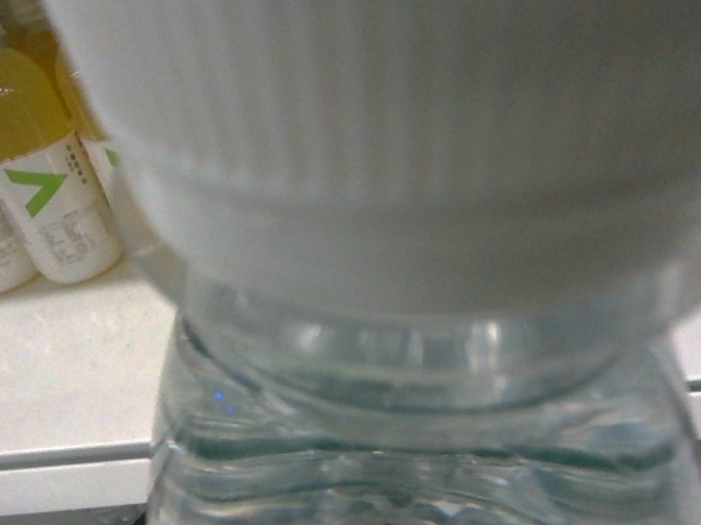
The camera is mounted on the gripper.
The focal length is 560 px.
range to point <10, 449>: 11.2 inches
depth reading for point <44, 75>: 13.4 inches
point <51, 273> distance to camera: 15.3 inches
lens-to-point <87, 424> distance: 11.5 inches
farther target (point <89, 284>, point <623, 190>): point <89, 284>
